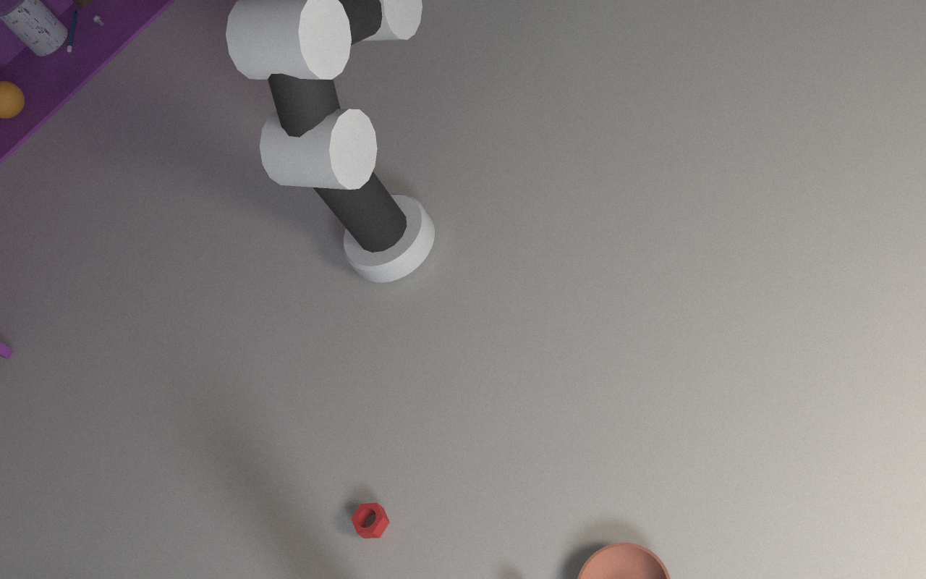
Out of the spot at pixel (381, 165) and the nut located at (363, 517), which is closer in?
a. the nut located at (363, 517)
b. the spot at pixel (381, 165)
a
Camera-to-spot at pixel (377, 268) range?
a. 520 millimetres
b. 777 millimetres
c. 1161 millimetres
c
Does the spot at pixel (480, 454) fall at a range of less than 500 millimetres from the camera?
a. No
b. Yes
a
